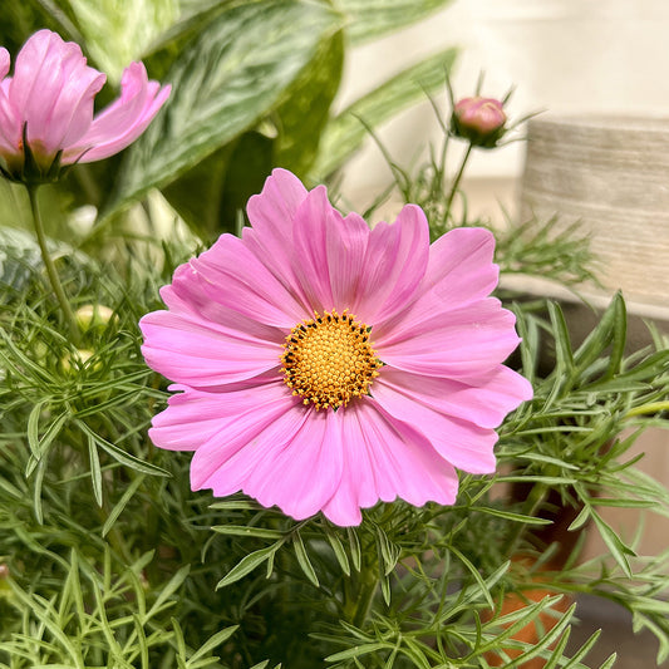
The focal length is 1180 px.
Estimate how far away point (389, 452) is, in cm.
20.1
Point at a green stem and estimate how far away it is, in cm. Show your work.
Pixel: (52, 265)
Edge pixels: (26, 185), (75, 343)
Span in the image = √((75 - 26)² + (343 - 185)²) = 165 px
Physical span ≈ 3.1 cm
Depth = focal length · physical span / span in the image = 1180 · 3.1 / 165 = 22.2 cm
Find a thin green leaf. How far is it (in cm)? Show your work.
Pixel: (123, 453)
Edge pixels: (77, 423), (168, 476)
Span in the image = √((168 - 77)² + (476 - 423)²) = 105 px
Physical span ≈ 1.9 cm
Depth = focal length · physical span / span in the image = 1180 · 1.9 / 105 = 21.4 cm
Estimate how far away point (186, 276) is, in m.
0.206
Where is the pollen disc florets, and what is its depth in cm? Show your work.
Pixel: (329, 359)
Edge pixels: (304, 402), (354, 316)
Span in the image = √((354 - 304)² + (402 - 316)²) = 99 px
Physical span ≈ 1.8 cm
Depth = focal length · physical span / span in the image = 1180 · 1.8 / 99 = 21.5 cm
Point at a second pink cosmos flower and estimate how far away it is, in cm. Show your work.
Pixel: (333, 358)
Edge pixels: (144, 354), (529, 384)
Span in the image = √((529 - 144)² + (384 - 354)²) = 386 px
Physical span ≈ 6.7 cm
Depth = focal length · physical span / span in the image = 1180 · 6.7 / 386 = 20.5 cm
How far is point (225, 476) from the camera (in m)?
0.197
